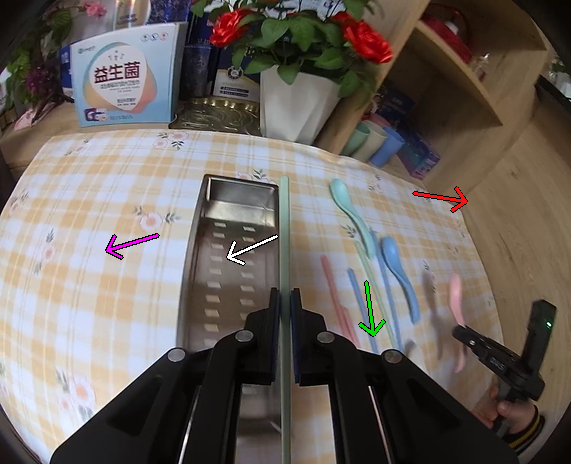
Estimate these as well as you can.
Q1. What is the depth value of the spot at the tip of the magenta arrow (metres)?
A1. 0.199 metres.

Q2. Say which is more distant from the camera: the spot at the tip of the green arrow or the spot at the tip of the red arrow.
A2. The spot at the tip of the red arrow.

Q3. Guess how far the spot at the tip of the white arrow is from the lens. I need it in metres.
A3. 0.249 metres.

